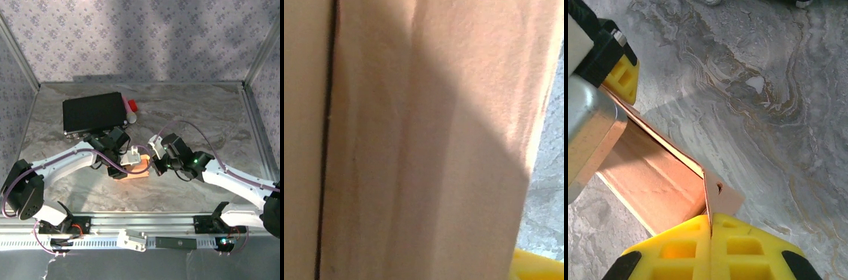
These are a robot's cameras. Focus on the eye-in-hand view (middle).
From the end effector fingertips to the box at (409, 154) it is 4.6 cm.
